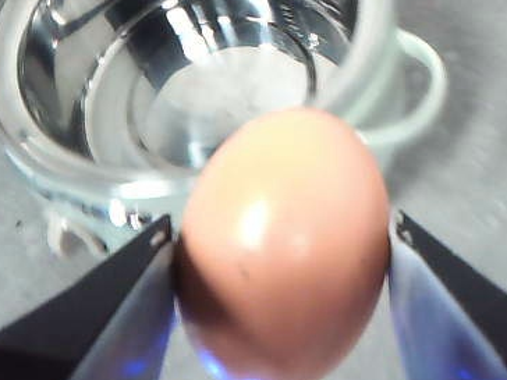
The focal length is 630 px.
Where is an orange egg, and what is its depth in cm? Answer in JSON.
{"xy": [282, 260], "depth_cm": 10.5}
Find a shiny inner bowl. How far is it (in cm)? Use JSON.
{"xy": [202, 13], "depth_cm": 46.8}
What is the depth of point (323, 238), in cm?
10.8
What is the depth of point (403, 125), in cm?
30.1
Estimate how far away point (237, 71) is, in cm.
46.1
